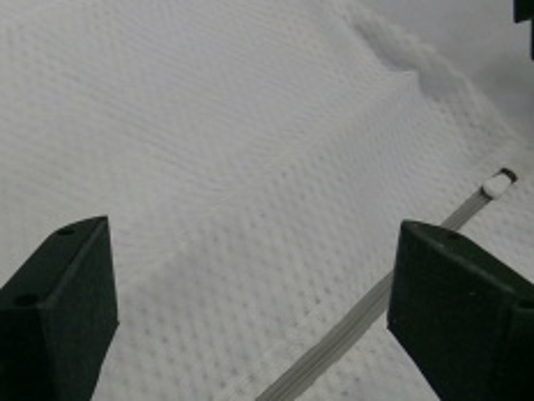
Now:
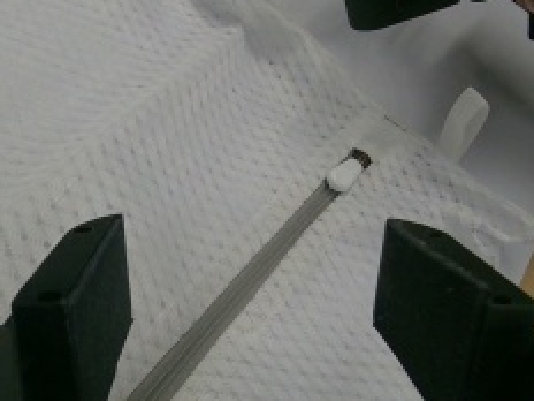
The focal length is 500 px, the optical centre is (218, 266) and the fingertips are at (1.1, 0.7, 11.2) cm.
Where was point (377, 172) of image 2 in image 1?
[522, 186]
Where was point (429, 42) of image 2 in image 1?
out of view
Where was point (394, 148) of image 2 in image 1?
out of view
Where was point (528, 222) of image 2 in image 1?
out of view
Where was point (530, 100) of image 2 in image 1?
out of view
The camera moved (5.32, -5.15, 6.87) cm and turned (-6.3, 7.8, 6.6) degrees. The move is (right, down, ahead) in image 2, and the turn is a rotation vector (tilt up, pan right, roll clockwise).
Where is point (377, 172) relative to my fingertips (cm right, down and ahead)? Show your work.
In image 1: (522, 186)
Lens distortion: small
Without the rotation = (522, 186) rotated by (6.3, -7.8, -6.6) degrees = (429, 106)
Shift in y = 106 − 172 = -66 px
Pixels from centre = 106 − 266 = -160 px
Depth = (focal length × move down − pixels from centre × move ahead) ÷ shift = (500 × (-5.15) − (-160) × 6.87) ÷ (-66) = (-2575 − (-1099.2)) ÷ (-66) = -1475.8 ÷ (-66) = 22.4 cm
Right of the camera = (x − centre x) × depth ÷ focal length = (377 − 218) × 22.4 ÷ 500 = 7.1 cm
Down from the camera = (y − centre y) × depth ÷ focal length = (172 − 266) × 22.4 ÷ 500 = -4.2 cm
From the fingertips = (right, down, depth) − fingertips = (7.1, -4.2, 22.4) − (1.1, 0.7, 11.2) = (6.0, -4.9, 11.2) cm
Would the fingertips close on that exact spot? no
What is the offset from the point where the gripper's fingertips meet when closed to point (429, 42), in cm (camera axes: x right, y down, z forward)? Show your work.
In image 1: out of view, so can't triangulate
Estimated depth ≈ 28.9 cm
Right of the camera ≈ 12.3 cm
Down from the camera ≈ -13.1 cm
From the fingertips = (right, down, depth) − fingertips = (12.3, -13.1, 28.9) − (1.1, 0.7, 11.2) = (11.2, -13.8, 17.7) cm
Would the fingertips close on that exact spot? no
